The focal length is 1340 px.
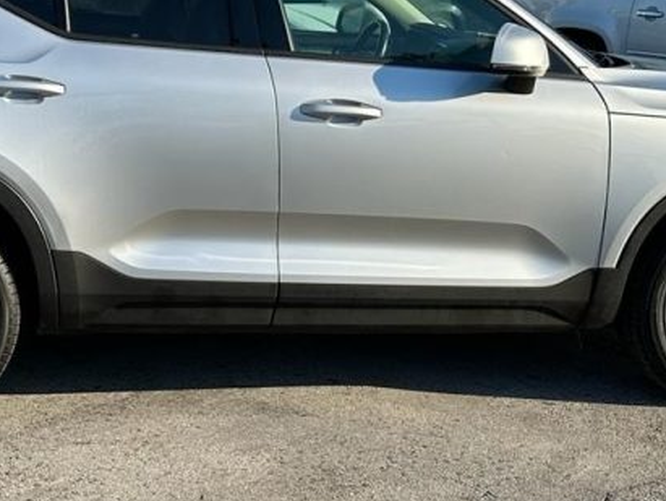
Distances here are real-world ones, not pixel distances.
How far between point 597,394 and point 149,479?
192cm

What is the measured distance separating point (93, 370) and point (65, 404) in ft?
1.34

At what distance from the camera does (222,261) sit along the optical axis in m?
4.65

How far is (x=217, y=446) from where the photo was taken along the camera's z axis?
4.61 m

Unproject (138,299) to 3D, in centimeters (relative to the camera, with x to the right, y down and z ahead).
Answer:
(-67, 17, 463)

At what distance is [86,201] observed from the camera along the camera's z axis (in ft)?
14.8

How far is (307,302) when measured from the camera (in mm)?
4747

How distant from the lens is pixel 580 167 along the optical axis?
487cm

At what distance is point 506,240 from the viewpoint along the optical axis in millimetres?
4896

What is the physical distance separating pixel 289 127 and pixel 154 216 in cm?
55

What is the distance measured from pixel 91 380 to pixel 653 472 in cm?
214

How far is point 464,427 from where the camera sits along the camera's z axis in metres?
4.89

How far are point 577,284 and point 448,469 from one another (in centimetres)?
93

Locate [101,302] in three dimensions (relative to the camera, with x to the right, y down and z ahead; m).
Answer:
(-0.80, 0.18, 4.61)

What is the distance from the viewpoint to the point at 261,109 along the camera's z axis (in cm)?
458

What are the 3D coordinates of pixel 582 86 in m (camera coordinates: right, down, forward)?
(0.90, -0.59, 4.88)

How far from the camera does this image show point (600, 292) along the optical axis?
500 centimetres

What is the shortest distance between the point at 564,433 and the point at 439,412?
1.52 ft
